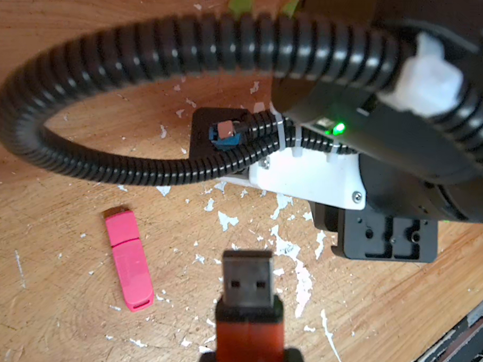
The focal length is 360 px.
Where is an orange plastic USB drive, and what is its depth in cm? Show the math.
Location: (247, 343)
Edge pixels: (216, 350), (283, 350)
Size in pixels = 283 - 216 = 67 px
Actual size ≈ 1.6 cm
Distance = focal length * actual size / size in pixels = 360 * 1.6 / 67 = 8.6 cm
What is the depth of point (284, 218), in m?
0.286
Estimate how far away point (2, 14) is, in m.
0.216
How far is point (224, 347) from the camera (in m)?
0.084
